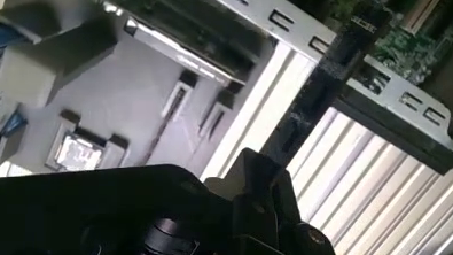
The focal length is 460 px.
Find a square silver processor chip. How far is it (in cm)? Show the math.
Position in the image: (78, 154)
Endpoints: (58, 147), (98, 165)
Span in the image = √((98 - 58)² + (165 - 147)²) = 44 px
Actual span ≈ 3.8 cm
Depth = focal length · actual span / span in the image = 460 · 3.8 / 44 = 39.7 cm
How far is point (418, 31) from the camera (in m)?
0.355
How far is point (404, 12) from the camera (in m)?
0.347
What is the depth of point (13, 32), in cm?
33.0
